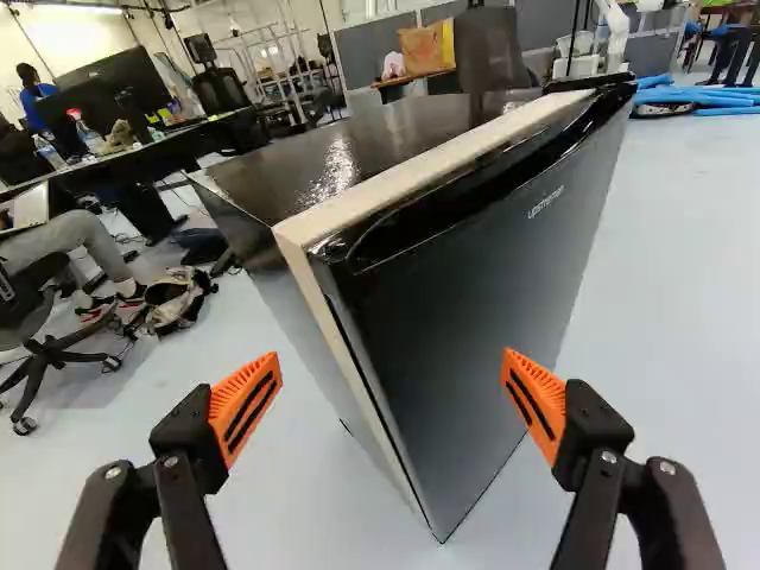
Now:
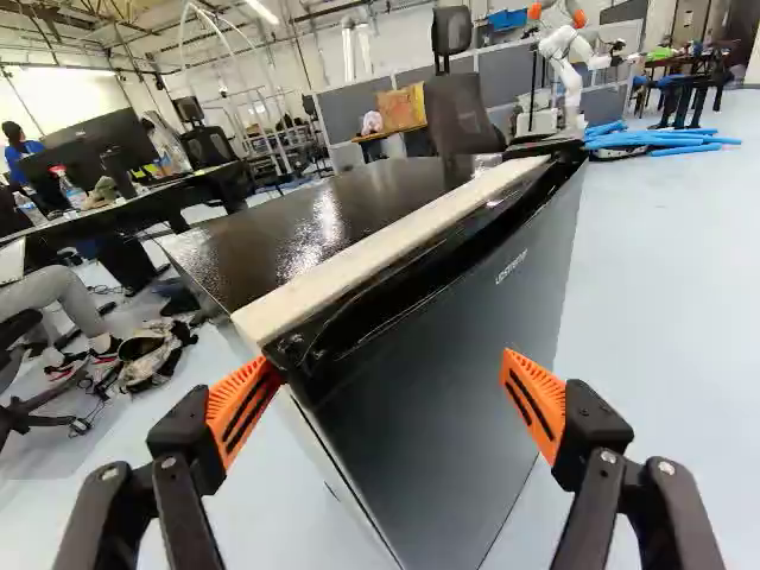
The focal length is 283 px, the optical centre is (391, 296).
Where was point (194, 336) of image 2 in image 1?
[214, 285]
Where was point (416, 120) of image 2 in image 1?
[442, 63]
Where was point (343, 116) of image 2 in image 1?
[362, 58]
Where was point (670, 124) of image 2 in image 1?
[720, 80]
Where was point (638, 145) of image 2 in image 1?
[683, 102]
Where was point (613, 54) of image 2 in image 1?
out of view
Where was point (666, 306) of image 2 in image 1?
[690, 276]
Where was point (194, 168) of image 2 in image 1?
[207, 113]
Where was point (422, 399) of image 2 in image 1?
[446, 324]
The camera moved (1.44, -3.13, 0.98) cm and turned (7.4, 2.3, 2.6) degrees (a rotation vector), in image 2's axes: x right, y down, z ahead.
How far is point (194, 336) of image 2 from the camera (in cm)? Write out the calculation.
Match in image 1: (214, 285)
Lens distortion: small
Without the rotation = (214, 285) rotated by (-7.4, -2.3, -2.6) degrees = (197, 330)
Disparity in y = 330 - 336 = -6 px, too small to triangulate
Depth by eye ≈ 161.0 cm
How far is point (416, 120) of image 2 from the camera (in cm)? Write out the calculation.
Match in image 1: (442, 63)
Lens distortion: small
Without the rotation = (442, 63) rotated by (-7.4, -2.3, -2.6) degrees = (418, 118)
Disparity in x = 418 - 416 = 2 px, too small to triangulate
Depth by eye ≈ 285.8 cm
